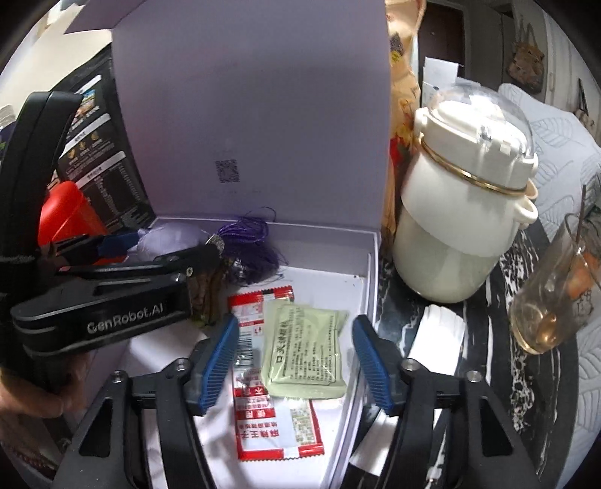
- Need depth of the point at (389,110) from the camera.
- 10.1 cm.
- Find which of the point at (215,302) and the point at (214,130) lies farther from the camera.
- The point at (215,302).
- What's the as-the-crow-flies distance from the point at (251,236) to the point at (214,130)?
- 8.7 cm.
- Tell me the distance from the viewpoint to the point at (251,236).
- 18.1 cm.
